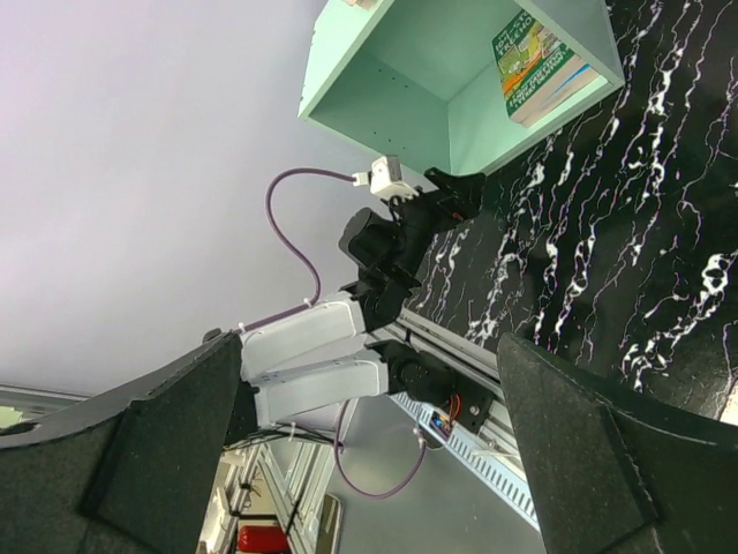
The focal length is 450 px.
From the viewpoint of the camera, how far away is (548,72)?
2.163 ft

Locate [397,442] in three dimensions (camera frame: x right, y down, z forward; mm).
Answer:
(44, 297, 834)

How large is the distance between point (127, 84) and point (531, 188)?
0.679 m

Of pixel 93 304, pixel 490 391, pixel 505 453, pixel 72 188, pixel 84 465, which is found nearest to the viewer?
pixel 84 465

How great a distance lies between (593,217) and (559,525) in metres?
0.595

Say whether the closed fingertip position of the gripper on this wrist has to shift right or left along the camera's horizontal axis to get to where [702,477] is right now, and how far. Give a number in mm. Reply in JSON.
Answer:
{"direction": "right", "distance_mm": 43}

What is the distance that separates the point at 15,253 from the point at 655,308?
0.922 m

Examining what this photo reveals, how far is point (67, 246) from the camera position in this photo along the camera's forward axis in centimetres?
74.5

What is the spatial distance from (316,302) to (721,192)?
499 mm

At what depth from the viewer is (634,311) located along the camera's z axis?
1.737ft

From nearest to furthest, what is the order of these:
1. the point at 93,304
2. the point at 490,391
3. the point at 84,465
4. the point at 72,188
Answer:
the point at 84,465 → the point at 490,391 → the point at 72,188 → the point at 93,304

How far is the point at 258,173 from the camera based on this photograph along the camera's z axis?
848 millimetres

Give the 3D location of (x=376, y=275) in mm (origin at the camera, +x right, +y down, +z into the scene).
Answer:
(4, -9, 632)

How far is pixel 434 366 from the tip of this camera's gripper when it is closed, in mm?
599

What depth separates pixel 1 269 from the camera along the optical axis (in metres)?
0.713

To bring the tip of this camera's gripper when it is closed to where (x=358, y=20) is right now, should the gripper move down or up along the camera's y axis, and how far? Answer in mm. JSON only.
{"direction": "up", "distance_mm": 368}

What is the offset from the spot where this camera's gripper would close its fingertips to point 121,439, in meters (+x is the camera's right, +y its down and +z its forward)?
(-0.043, 0.009, -0.069)

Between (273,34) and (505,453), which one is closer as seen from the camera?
(505,453)

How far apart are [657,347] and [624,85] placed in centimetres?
37.6

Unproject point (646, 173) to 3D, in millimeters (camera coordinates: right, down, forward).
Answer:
(345, -137, 566)

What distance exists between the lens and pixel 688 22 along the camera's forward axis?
57.6 centimetres

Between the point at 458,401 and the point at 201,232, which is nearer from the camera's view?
the point at 458,401

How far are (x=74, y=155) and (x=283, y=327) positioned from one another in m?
0.474

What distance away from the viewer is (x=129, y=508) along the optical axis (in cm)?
8.3

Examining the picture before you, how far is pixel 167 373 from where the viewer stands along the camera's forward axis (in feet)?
0.349

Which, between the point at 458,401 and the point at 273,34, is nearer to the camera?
the point at 458,401

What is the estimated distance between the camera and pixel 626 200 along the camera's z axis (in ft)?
1.899
